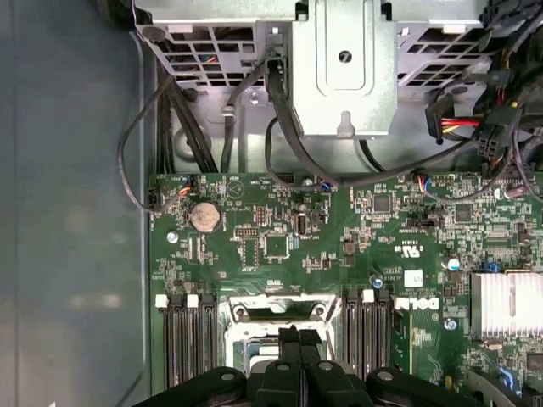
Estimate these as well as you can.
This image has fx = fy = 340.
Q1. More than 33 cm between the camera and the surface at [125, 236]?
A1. No.

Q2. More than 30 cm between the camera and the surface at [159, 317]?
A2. No.

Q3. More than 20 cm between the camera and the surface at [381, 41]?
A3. No.

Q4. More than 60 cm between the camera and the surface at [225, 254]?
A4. No.

